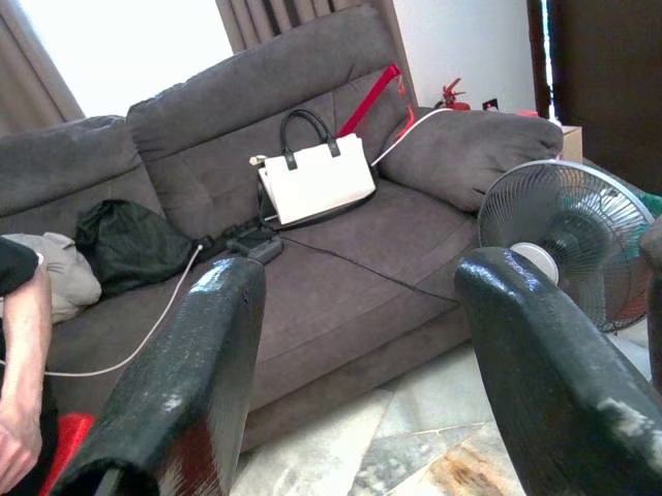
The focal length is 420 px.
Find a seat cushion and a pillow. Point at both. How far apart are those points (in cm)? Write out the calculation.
Seat cushion: at (332, 310), depth ~ 89.0 cm
Pillow: at (456, 152), depth ~ 97.7 cm
Gap across the image ~ 46.2 cm
Depth gap = 97.7 - 89.0 = 8.7 cm
Total distance = sqrt(gap across the image**2 + depth gap**2) = sqrt(46.2**2 + 8.7**2) = 47.0 cm
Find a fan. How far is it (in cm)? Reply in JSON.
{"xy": [566, 216], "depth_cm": 70.1}
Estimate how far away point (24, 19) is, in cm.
133.7
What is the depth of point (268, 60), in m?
1.259
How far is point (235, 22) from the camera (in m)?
1.478
